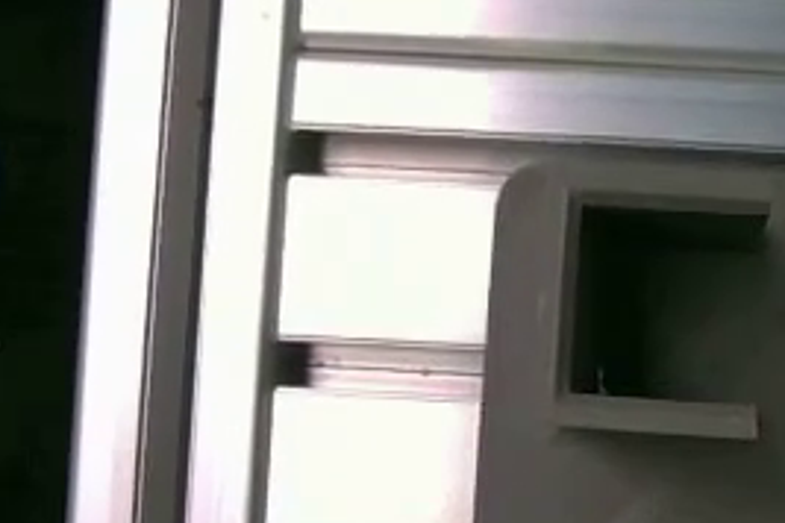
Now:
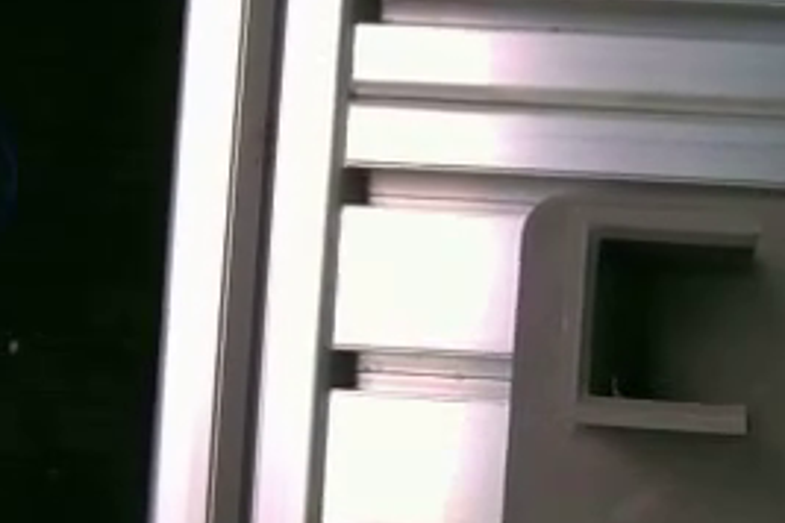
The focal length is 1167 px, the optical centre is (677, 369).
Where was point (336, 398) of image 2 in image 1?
[281, 396]
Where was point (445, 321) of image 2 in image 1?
[409, 308]
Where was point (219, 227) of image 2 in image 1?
[147, 199]
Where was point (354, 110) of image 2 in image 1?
[302, 64]
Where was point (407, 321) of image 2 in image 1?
[365, 308]
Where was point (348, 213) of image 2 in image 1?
[296, 182]
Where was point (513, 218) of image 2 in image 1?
[486, 189]
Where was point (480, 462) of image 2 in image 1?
[448, 470]
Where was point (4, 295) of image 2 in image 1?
out of view
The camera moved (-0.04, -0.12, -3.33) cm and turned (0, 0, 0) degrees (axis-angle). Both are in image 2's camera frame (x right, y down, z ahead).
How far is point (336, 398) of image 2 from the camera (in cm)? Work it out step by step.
Same point in image 1: (281, 396)
Lens distortion: small
Without the rotation = (281, 396) rotated by (0, 0, 0) degrees = (281, 396)
Disparity in x = 281 - 336 = -55 px
Pixels from centre = 281 - 677 = -396 px
Depth = (focal length * move right - pixels from centre * move ahead) / disparity = (1167 * (-0.04) - (-396) * (-3.33)) / (-55) = (-46.68 - 1318.68) / (-55) = -1365.36 / (-55) = 24.8 cm
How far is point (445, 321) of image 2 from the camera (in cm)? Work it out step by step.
Same point in image 1: (409, 308)
Lens distortion: small
Without the rotation = (409, 308) rotated by (0, 0, 0) degrees = (409, 308)
Disparity in x = 409 - 445 = -36 px
Pixels from centre = 409 - 677 = -268 px
Depth = (focal length * move right - pixels from centre * move ahead) / disparity = (1167 * (-0.04) - (-268) * (-3.33)) / (-36) = (-46.68 - 892.44) / (-36) = -939.12 / (-36) = 26.1 cm
